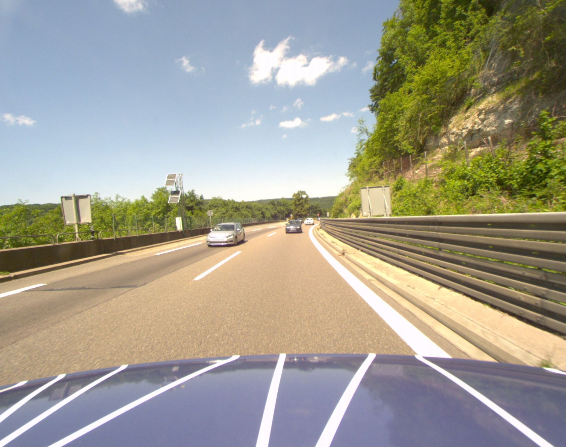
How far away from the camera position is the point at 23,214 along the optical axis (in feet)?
48.3

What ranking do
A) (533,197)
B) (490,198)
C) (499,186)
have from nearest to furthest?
(533,197) < (490,198) < (499,186)

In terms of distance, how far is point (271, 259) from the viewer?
430 inches

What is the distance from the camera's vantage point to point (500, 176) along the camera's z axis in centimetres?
911

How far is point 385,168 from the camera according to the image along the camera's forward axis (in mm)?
23839

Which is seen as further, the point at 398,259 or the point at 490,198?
the point at 490,198

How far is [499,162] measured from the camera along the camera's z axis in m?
9.52

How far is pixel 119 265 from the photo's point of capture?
34.5 ft

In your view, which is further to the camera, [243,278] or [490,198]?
[490,198]

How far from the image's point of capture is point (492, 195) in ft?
27.0

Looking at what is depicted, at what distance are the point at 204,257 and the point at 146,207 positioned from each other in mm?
20692

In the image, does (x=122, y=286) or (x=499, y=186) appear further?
(x=499, y=186)

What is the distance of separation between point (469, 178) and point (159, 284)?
11926mm

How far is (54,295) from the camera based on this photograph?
21.3 feet

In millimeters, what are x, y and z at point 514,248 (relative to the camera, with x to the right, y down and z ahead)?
(2803, 299, 3206)

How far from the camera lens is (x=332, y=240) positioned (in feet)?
56.0

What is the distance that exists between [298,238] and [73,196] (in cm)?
1444

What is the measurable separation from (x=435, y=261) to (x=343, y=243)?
9977 mm

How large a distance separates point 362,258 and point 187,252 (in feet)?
30.9

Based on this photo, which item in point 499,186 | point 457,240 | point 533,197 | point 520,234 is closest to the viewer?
point 520,234

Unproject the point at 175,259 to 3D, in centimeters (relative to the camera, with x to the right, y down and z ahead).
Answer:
(-490, 163, 1200)

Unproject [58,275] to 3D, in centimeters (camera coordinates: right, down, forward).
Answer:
(-748, 175, 881)

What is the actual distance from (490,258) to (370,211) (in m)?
7.80
